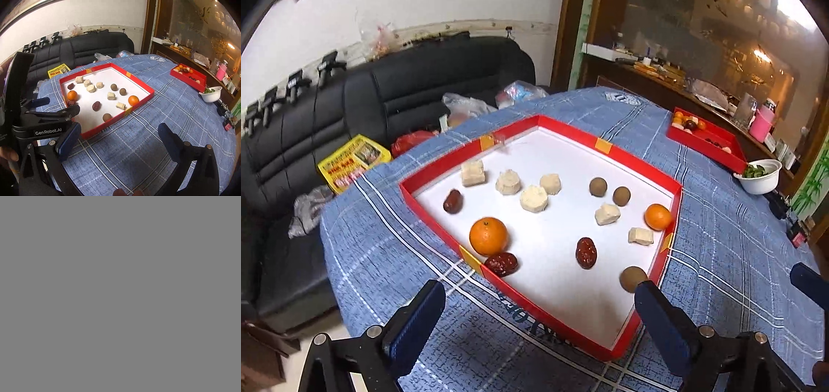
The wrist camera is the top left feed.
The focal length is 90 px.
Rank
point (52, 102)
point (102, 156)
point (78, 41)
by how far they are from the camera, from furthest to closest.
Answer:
point (78, 41) > point (52, 102) > point (102, 156)

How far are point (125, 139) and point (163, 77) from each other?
0.37 meters

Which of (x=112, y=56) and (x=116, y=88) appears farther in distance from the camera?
(x=112, y=56)

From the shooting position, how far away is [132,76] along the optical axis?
0.36 meters

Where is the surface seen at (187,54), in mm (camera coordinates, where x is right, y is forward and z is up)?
(724, 694, 466)

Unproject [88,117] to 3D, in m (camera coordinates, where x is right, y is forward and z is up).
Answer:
(-0.083, 0.233, -0.050)

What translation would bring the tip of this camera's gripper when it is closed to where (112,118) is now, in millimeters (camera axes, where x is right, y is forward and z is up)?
(-15, 83, -10)

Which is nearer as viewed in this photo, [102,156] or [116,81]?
[102,156]

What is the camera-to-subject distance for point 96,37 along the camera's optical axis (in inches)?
39.96

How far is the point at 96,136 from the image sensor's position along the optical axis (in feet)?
0.66

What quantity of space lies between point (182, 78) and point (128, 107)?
1.257 ft

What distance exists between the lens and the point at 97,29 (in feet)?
3.51

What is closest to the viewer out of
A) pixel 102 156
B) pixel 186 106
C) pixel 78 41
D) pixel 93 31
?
pixel 102 156

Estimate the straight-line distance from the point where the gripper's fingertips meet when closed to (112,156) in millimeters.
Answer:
97

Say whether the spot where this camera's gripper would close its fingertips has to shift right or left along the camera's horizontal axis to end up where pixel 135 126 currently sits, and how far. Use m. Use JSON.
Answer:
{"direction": "right", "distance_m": 0.041}

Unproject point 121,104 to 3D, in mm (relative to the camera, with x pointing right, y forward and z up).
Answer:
(6, 252, -17)

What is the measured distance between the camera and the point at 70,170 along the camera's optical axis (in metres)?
0.13

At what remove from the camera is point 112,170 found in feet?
0.48

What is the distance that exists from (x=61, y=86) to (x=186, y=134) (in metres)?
0.47

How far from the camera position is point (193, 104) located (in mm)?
303

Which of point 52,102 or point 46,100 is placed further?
point 52,102

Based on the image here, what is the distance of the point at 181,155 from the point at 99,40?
131.7cm

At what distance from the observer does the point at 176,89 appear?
1.191ft

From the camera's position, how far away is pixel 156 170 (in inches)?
5.72

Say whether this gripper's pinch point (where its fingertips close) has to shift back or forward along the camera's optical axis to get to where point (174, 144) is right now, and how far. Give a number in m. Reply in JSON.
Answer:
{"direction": "back", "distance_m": 0.062}

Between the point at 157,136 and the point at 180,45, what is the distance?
3.673 feet

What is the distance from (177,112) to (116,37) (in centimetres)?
125.5
